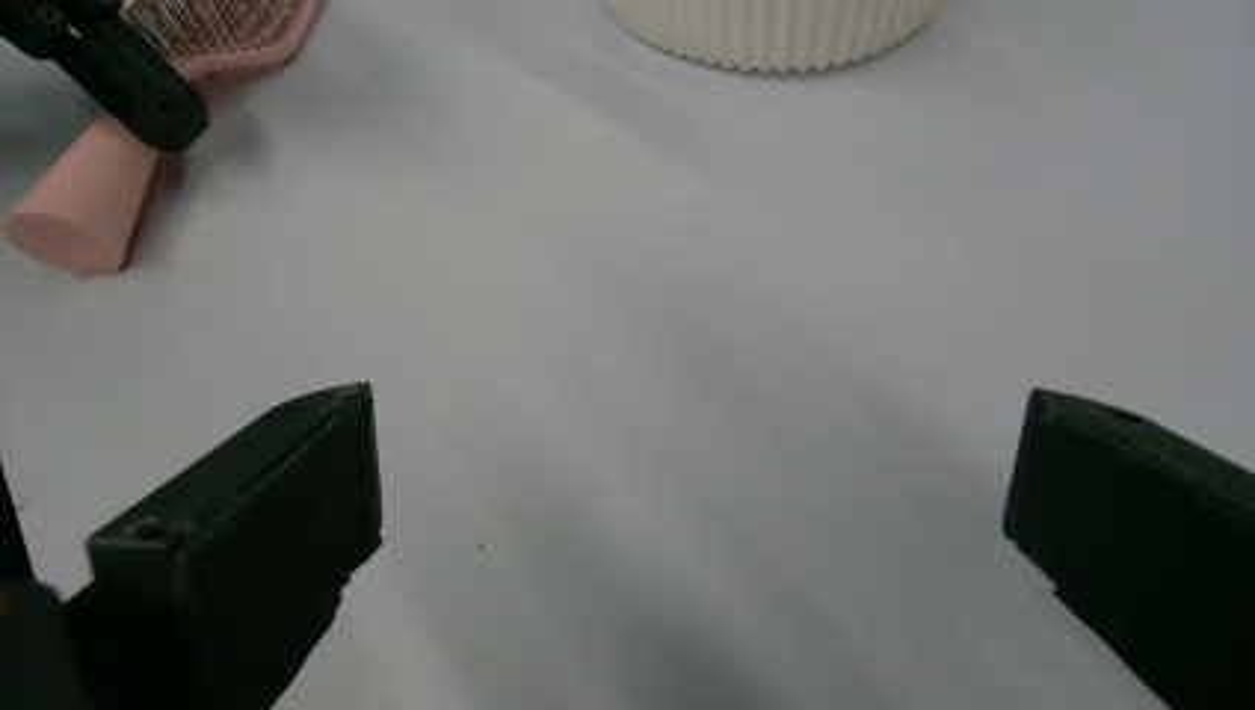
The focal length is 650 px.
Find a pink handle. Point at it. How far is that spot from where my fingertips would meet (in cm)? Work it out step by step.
Where the fingertips would meet: at (677, 392), depth ≈ 11.2 cm
Pink handle: at (72, 220), depth ≈ 20.8 cm
Ahead = object depth - fingertip depth = 20.8 - 11.2 = 9.6 cm
Right of the fingertips ≈ -18.9 cm
Down from the fingertips ≈ -5.0 cm
Total distance = √(ahead² + right² + down²) = √(9.6² + (-18.9)² + (-5.0)²) = 21.8 cm
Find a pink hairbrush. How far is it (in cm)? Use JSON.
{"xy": [223, 36], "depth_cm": 30.6}
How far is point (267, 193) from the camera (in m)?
0.24
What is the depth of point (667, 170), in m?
0.22
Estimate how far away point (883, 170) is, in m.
0.21
